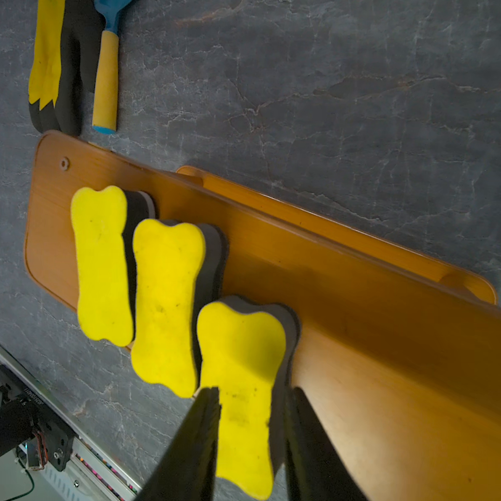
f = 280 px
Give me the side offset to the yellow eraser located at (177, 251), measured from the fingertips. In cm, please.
left 3.0

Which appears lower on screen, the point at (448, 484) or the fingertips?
the point at (448, 484)

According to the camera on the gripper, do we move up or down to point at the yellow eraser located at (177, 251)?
up

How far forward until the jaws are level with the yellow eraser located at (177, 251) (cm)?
4.2

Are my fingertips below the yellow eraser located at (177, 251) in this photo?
yes

